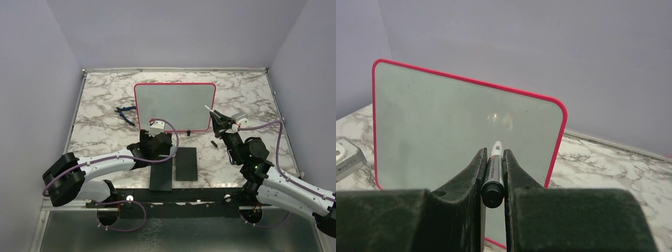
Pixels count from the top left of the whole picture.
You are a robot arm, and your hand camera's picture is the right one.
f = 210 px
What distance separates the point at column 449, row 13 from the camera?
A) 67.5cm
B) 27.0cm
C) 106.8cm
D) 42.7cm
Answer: A
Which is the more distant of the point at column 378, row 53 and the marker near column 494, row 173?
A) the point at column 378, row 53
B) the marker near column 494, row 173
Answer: A
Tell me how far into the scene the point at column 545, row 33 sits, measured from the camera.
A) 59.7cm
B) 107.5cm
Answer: A
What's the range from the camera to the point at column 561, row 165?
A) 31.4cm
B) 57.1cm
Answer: B
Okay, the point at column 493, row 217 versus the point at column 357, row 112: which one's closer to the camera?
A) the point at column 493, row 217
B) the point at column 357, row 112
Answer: A
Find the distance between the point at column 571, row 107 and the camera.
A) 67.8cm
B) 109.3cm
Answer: A
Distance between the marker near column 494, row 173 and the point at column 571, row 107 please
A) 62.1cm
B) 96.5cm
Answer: A
